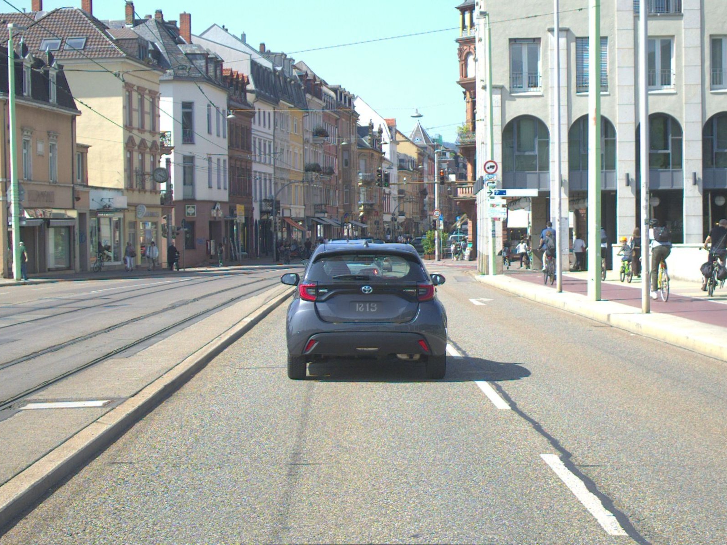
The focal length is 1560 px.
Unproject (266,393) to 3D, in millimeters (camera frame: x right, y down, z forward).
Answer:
(-955, 1186, 15354)

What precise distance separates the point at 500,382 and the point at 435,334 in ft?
3.04

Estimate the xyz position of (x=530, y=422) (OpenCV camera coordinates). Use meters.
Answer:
(1.39, 1.24, 12.94)

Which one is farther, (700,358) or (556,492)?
(700,358)

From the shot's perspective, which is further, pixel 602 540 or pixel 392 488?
pixel 392 488

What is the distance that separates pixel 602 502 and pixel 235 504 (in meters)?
2.13

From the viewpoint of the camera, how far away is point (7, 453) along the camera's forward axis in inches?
412

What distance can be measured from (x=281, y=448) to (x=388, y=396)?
395 cm

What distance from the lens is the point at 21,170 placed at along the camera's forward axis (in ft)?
229

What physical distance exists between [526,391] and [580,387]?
2.41ft

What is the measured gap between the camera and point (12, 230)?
69534mm

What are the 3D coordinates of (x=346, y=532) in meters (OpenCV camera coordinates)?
(-0.09, 1.36, 8.21)

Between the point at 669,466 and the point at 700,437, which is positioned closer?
the point at 669,466

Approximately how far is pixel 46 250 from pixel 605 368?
58.6m

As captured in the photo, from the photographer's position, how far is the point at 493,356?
20.2m

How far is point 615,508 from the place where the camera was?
886 cm

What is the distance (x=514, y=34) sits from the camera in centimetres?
6680

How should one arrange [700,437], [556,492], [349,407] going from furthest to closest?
[349,407], [700,437], [556,492]

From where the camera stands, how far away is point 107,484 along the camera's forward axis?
31.5 ft

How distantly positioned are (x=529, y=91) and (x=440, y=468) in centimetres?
5770

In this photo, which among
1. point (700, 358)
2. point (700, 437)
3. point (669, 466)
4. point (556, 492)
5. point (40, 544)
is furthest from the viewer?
point (700, 358)

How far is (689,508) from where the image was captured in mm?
8915

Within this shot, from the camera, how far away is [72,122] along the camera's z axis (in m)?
77.5
